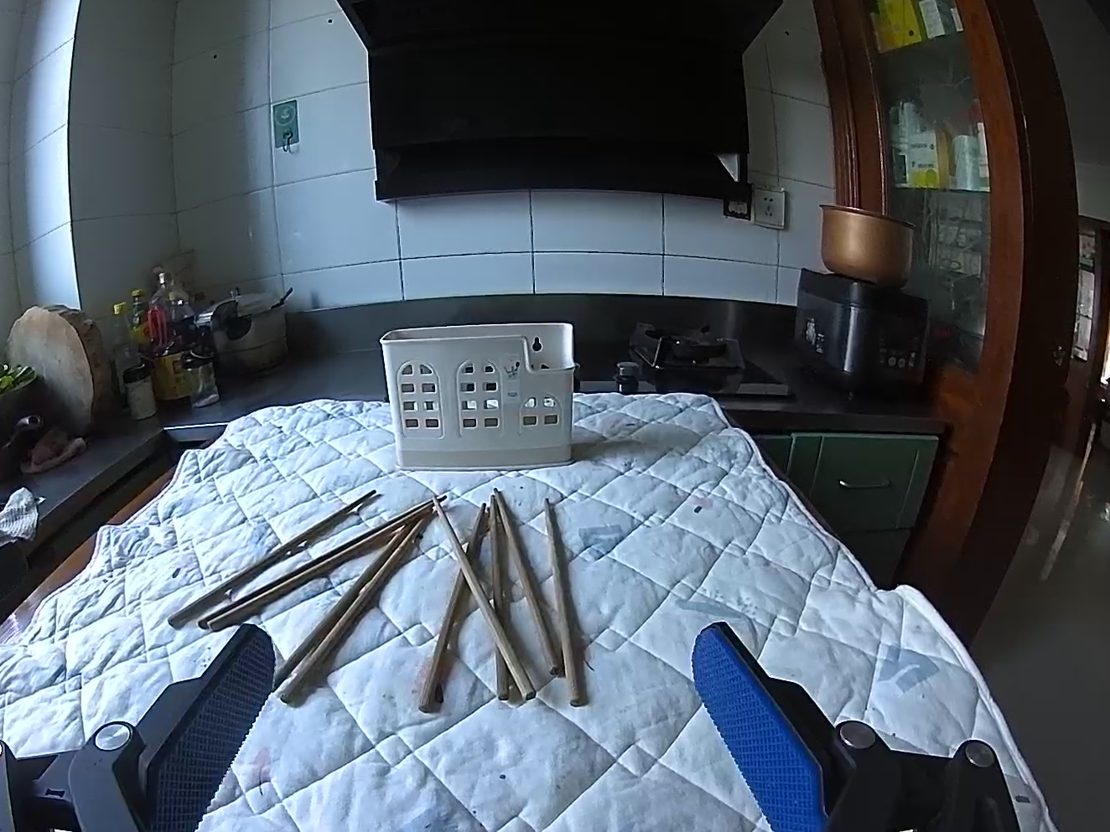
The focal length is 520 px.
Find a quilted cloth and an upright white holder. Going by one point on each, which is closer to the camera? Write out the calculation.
Quilted cloth: pixel (481, 794), depth ≈ 21.9 cm
Upright white holder: pixel (479, 398), depth ≈ 51.4 cm
Compare the depths: 21.9 < 51.4
Answer: quilted cloth
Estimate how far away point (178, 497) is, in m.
0.532
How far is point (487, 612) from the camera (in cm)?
32.8
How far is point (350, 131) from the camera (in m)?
1.044
